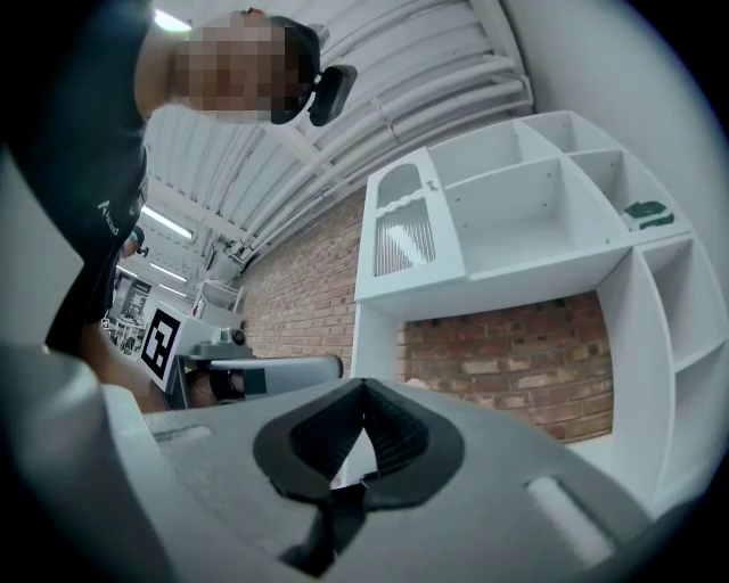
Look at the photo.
What's the distance to the point at (354, 169) from the camera position, in inches? Just the number.

54

Verify: the point at (490, 370) has smaller depth from the camera than the point at (336, 252). (yes/no)

Yes

quick q: the point at (257, 396) farther from cam than the point at (455, 235)? (yes/no)

No

What is the distance between the camera and the point at (324, 375), in inches? Just the number.

5

Can you measure the point at (490, 370) to the point at (304, 325), in inches? Just the number.

44

